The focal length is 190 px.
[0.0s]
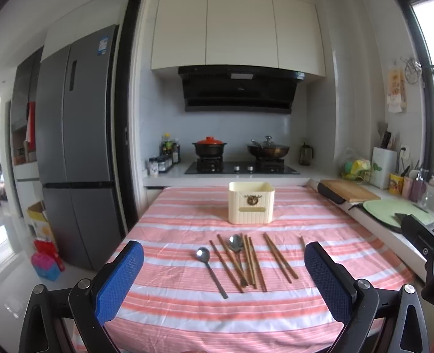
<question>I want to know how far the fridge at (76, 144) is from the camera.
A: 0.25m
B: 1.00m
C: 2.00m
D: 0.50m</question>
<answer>B</answer>
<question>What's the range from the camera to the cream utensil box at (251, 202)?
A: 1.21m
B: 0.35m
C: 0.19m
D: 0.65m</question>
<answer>D</answer>
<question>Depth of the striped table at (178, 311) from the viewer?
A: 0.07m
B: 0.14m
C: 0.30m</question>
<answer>C</answer>
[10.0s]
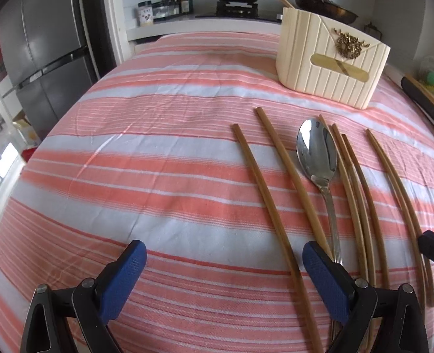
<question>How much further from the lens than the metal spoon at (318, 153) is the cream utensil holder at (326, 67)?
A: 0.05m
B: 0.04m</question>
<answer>A</answer>
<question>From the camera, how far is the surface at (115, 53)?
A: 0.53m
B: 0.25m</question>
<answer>A</answer>
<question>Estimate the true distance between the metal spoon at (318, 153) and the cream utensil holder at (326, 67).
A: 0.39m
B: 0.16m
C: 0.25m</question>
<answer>B</answer>
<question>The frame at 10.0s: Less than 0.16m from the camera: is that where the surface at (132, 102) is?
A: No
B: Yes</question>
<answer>A</answer>
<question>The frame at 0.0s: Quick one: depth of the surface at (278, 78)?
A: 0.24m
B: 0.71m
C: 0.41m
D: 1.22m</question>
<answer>D</answer>
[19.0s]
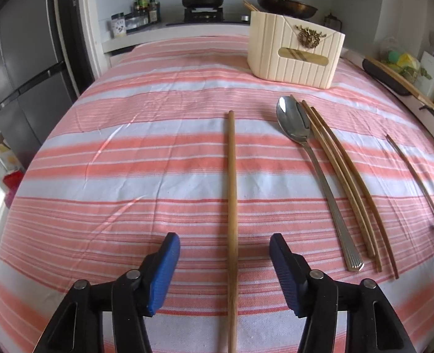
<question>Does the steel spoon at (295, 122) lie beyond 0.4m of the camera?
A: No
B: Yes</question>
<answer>A</answer>
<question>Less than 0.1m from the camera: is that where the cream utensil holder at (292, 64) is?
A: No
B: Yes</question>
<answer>A</answer>
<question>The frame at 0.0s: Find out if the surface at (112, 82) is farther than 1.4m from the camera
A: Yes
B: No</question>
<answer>B</answer>
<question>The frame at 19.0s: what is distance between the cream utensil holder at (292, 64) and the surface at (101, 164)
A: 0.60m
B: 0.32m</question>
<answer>B</answer>
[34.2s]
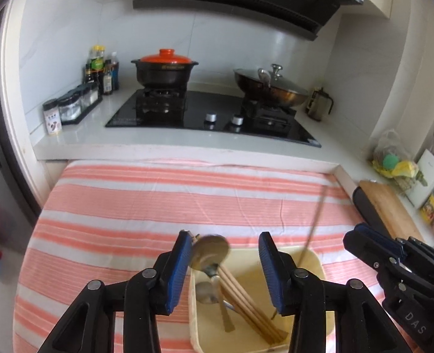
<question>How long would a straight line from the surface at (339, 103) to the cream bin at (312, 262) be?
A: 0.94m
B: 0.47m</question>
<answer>A</answer>
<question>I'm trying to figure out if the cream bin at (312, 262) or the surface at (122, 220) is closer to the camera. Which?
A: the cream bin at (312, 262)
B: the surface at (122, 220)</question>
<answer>A</answer>
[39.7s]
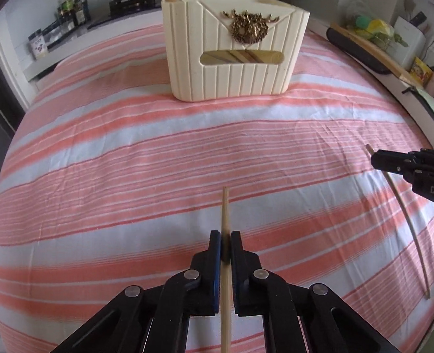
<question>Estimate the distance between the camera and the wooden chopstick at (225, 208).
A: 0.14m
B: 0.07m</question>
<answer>A</answer>
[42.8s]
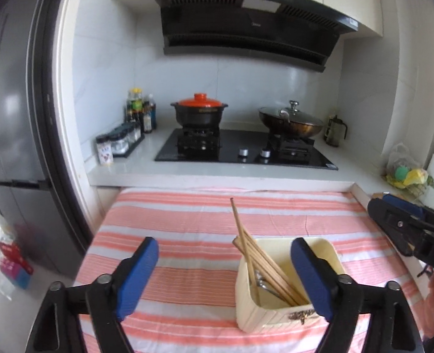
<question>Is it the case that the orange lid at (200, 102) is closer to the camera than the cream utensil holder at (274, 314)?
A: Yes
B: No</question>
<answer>B</answer>
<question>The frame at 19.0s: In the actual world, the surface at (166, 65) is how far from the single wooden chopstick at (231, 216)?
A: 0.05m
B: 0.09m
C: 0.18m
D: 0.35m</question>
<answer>D</answer>
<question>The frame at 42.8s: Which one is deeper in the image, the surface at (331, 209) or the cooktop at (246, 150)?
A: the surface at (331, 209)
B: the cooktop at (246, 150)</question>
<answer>B</answer>
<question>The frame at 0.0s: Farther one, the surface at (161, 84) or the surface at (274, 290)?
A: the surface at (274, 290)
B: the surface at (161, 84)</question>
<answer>B</answer>
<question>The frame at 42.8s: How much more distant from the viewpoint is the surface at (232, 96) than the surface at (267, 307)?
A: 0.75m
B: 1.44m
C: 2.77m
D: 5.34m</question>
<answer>A</answer>
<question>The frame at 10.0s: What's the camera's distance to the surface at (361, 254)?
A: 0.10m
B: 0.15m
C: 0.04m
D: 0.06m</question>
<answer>A</answer>
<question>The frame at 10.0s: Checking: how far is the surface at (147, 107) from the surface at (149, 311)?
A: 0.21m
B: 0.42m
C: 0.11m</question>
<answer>A</answer>
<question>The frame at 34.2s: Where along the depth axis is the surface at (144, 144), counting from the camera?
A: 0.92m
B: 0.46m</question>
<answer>B</answer>
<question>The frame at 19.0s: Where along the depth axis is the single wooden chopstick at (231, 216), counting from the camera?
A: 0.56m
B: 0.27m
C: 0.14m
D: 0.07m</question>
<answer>C</answer>
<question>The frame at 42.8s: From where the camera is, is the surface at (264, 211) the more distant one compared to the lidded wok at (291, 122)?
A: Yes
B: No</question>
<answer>B</answer>
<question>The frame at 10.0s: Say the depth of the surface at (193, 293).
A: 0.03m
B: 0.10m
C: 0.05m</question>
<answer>B</answer>
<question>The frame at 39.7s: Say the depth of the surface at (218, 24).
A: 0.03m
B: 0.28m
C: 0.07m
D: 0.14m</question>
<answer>D</answer>
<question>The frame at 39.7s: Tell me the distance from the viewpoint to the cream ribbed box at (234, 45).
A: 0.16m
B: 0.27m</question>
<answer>A</answer>
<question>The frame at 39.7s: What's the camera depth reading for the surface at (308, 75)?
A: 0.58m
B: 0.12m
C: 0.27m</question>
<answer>C</answer>
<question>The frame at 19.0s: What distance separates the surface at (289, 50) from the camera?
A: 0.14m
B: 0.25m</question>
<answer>B</answer>
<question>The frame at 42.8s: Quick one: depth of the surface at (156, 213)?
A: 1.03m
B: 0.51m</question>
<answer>B</answer>
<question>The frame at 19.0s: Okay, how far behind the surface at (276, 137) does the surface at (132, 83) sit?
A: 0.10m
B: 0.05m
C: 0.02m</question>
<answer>A</answer>
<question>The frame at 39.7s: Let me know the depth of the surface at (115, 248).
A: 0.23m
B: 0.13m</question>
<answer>B</answer>
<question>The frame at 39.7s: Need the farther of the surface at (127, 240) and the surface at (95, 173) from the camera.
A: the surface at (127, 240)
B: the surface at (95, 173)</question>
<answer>B</answer>
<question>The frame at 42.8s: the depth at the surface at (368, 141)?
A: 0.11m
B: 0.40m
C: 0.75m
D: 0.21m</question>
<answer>C</answer>
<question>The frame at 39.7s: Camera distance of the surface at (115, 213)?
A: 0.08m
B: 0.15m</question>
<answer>B</answer>
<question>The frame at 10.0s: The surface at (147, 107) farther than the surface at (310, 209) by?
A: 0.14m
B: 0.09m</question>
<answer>B</answer>
